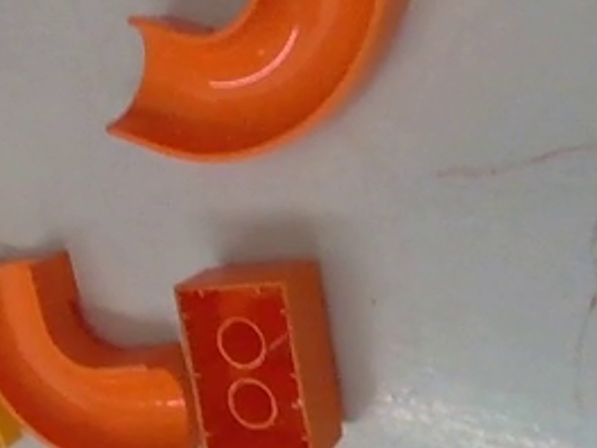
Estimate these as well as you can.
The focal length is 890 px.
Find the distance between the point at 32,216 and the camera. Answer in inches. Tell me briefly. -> Depth: 10.5 inches.
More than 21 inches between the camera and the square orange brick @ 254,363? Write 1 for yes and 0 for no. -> 0
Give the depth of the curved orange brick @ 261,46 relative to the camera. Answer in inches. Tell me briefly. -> Depth: 8.4 inches.
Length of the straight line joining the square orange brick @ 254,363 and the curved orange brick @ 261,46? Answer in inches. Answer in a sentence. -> That's roughly 3.1 inches.
